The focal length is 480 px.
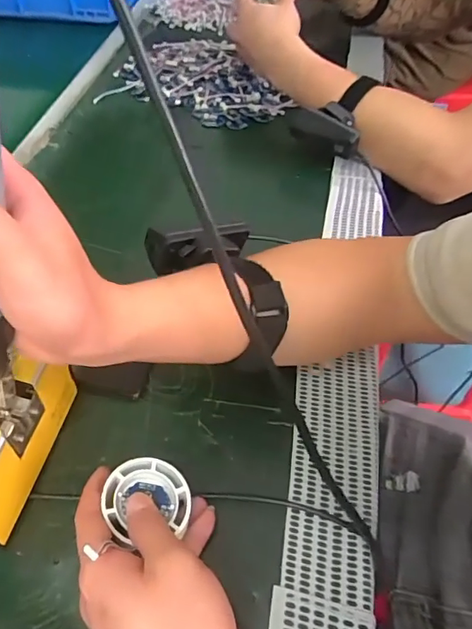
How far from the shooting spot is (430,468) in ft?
1.744

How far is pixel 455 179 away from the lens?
53.9 cm

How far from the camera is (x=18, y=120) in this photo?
106.5 centimetres

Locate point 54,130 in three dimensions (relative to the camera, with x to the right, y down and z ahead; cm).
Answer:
(-23.9, -23.8, 58.1)

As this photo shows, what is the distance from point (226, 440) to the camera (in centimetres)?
35.3

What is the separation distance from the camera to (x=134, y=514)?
265 millimetres

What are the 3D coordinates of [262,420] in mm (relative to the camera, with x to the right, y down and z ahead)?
(14, 78, 362)

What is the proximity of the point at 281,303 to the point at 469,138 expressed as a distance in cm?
33.0

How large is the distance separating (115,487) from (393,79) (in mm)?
1132

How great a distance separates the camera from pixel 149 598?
0.709 ft

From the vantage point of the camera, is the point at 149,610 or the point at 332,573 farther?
the point at 332,573

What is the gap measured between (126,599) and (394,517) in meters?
0.396

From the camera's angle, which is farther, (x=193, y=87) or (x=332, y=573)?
(x=193, y=87)

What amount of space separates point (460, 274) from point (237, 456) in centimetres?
18.2

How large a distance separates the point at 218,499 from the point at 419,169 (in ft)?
1.323

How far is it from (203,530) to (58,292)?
188 mm

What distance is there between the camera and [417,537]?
1.626 feet

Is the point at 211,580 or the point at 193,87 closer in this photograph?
the point at 211,580

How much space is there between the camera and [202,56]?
71.1 cm

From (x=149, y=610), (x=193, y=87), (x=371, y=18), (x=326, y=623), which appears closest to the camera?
(x=149, y=610)

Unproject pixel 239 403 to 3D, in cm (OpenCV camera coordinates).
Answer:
(-0.2, 6.8, 37.1)

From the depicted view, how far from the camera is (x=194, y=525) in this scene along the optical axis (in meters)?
0.301

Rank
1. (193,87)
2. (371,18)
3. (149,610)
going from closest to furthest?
1. (149,610)
2. (193,87)
3. (371,18)
